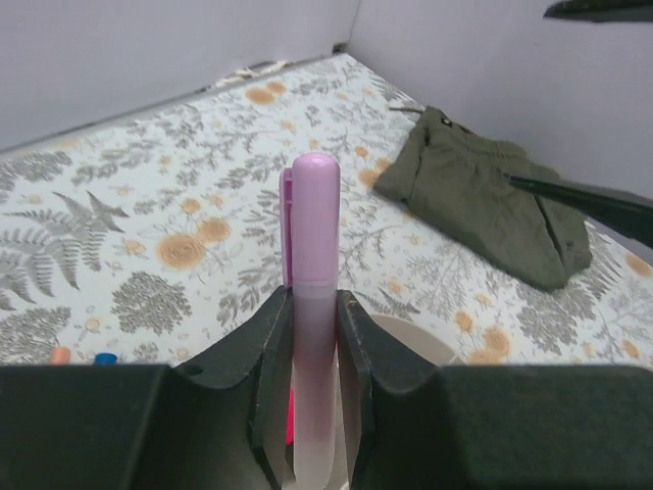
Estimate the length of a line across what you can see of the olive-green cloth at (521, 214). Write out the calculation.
Physical size ≈ 28.3 cm
Opposite edges: (406, 143), (591, 258)
Size in pixels = √((591 - 406)² + (258 - 143)²) = 218 px
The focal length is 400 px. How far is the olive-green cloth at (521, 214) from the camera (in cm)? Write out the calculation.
Depth = focal length × physical size / size in pixels = 400 × 28.3 / 218 = 51.9 cm
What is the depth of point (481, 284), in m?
0.455
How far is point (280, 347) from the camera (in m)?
0.089
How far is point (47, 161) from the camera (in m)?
0.390
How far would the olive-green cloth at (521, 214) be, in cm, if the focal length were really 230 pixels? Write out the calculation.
Depth = focal length × physical size / size in pixels = 230 × 28.3 / 218 = 29.9 cm
